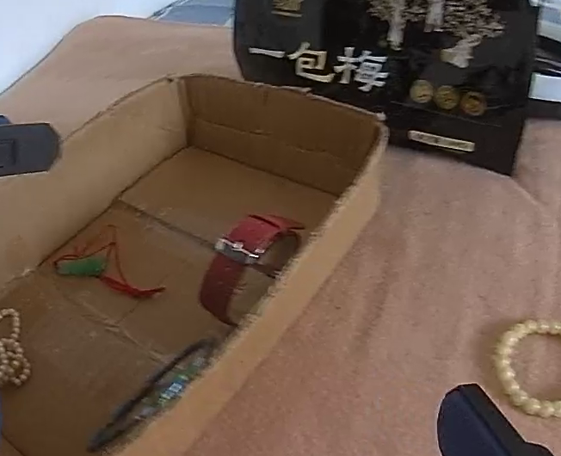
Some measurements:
**Estimate how far from the lens pixel column 77, row 206 is. Give it in inches. A rough figure will do. Write numbers in words.**
thirteen inches

**Pixel column 210, row 58 — depth, in inches? A rough figure will do. Write numbers in words.**
twenty-one inches

**camera to pixel column 425, row 206 distance pls
Give it in inches. A rough figure will do. Write numbers in words.**
thirteen inches

**Which lies at the greater depth: pixel column 310, row 293 or pixel column 339, row 452?**
pixel column 310, row 293

**From the camera, how far is pixel column 187, row 115, in inches? A rough figure will do. Write numbers in words.**
fifteen inches

